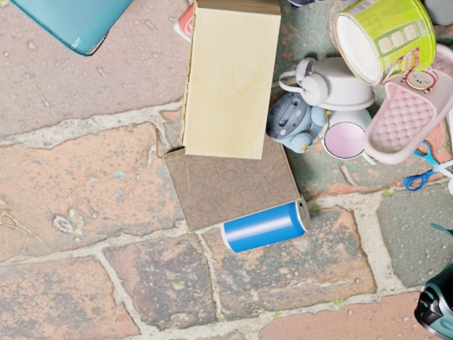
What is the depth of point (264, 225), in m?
1.24
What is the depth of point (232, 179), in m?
1.22
